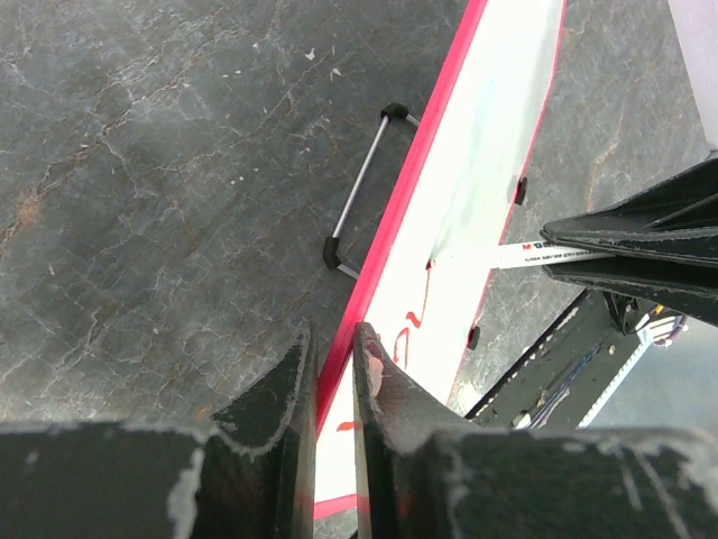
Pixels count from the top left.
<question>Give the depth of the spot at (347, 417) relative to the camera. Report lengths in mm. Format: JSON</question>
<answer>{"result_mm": 80}</answer>
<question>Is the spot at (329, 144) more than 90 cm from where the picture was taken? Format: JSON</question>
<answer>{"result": false}</answer>
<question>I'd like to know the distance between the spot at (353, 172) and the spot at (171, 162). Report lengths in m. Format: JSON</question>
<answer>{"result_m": 0.147}</answer>
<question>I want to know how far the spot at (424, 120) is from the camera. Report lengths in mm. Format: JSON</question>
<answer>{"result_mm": 170}</answer>
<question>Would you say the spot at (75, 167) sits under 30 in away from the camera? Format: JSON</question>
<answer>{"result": true}</answer>
